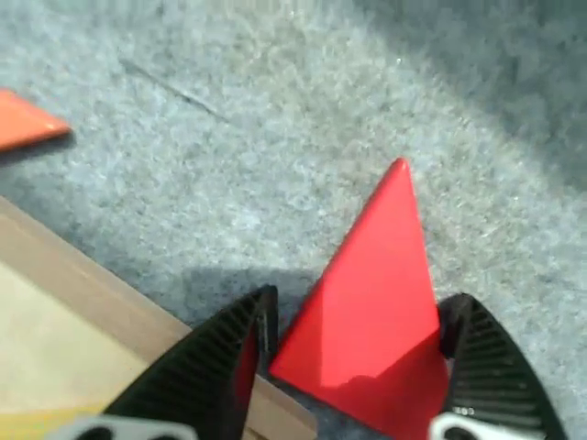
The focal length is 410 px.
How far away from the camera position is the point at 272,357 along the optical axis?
123 mm

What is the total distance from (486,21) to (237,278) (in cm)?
9.9

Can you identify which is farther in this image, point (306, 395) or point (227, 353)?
point (306, 395)

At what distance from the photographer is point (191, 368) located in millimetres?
88

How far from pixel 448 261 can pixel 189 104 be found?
0.087m

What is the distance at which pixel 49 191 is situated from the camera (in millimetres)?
116

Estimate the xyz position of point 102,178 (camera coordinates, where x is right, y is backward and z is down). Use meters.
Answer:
(-0.056, -0.115, -0.012)

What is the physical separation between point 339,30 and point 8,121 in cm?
8.8

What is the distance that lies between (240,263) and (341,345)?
3.7cm

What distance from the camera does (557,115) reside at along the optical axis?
0.117m

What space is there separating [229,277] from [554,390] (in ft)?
0.355

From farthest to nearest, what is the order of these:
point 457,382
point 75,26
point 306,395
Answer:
point 306,395, point 75,26, point 457,382

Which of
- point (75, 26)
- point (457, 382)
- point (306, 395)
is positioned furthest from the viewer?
point (306, 395)

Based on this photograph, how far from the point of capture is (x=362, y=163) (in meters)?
0.117

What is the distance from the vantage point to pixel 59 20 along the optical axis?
10.8 centimetres

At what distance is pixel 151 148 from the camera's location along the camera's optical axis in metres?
0.114

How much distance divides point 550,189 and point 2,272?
0.515ft

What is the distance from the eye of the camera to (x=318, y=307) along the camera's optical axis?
0.115 metres

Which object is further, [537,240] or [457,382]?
[537,240]

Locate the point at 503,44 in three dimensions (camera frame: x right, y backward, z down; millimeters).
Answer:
(54, -113, -48)

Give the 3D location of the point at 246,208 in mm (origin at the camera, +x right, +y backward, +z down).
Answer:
(-17, -118, -3)

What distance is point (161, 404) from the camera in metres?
0.079

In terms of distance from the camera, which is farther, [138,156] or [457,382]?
[138,156]
